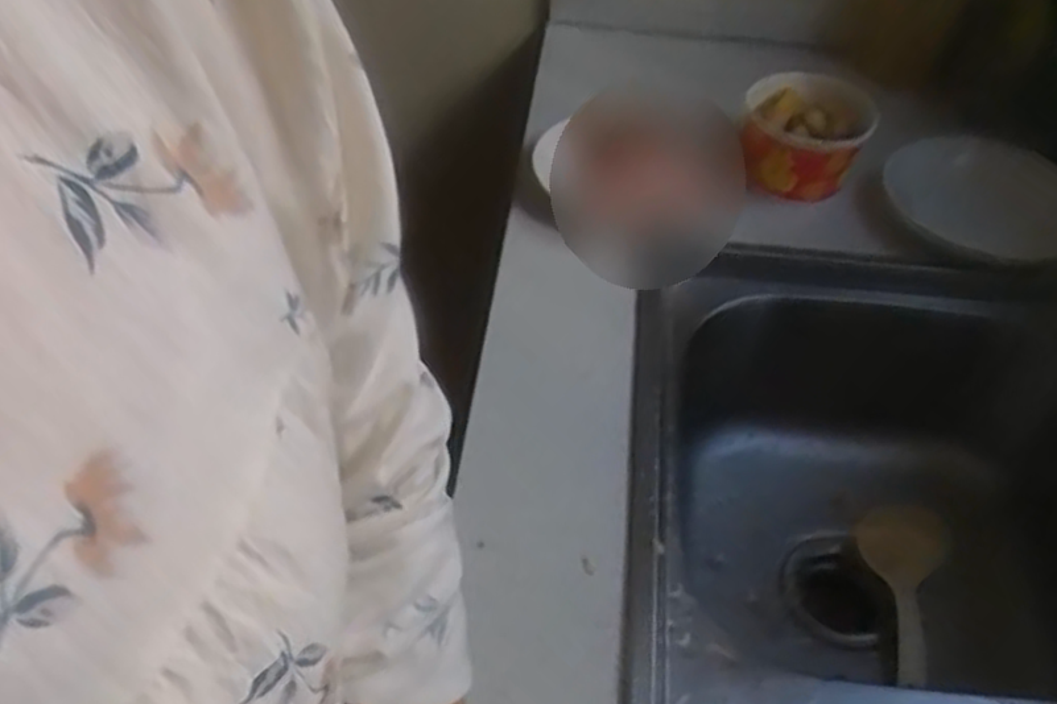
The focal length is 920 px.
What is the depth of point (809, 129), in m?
0.765
